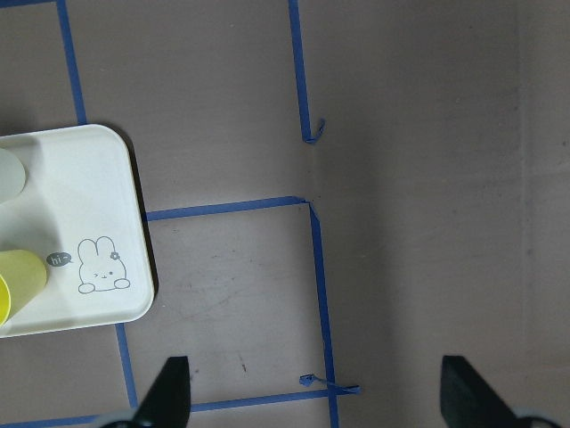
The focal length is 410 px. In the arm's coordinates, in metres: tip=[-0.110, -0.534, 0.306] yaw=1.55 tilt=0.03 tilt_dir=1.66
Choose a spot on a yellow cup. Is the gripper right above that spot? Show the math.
Yellow cup: at (22, 269)
Where the gripper would land: (293, 236)
Offset right in the image ~ -0.283 m
Offset up in the image ~ -0.021 m
Image right, in the arm's axes = (cos(yaw), sin(yaw)) = (cos(1.55), sin(1.55)) = (0.021, 1.000)
Image up, in the arm's axes = (-sin(yaw), cos(yaw)) = (-1.000, 0.021)
Move = offset right * image right + offset up * image up = -0.283 * (0.021, 1.000) + (-0.021) * (-1.000, 0.021) = (0.015, -0.283) m
Target = tip + move = (-0.110, -0.534) + (0.015, -0.283) = (-0.095, -0.817) m
Length of the move = sqrt(0.015**2 + (-0.283)**2) = 0.283 m
Lined up (within 0.02 m)? 0.283 >= 0.02, so no
